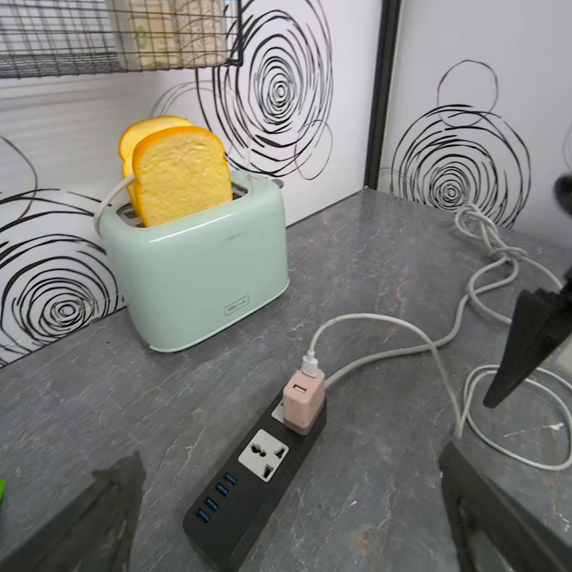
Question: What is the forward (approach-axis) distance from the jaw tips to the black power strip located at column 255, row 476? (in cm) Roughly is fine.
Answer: 11 cm

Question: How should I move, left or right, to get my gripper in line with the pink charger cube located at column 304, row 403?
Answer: right

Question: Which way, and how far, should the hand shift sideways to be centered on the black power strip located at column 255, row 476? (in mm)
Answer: left: 29 mm

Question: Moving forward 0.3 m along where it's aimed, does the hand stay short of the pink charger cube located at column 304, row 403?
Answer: nope

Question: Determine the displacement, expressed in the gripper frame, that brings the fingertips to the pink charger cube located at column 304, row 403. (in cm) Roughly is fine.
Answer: right: 1 cm, down: 12 cm, forward: 14 cm

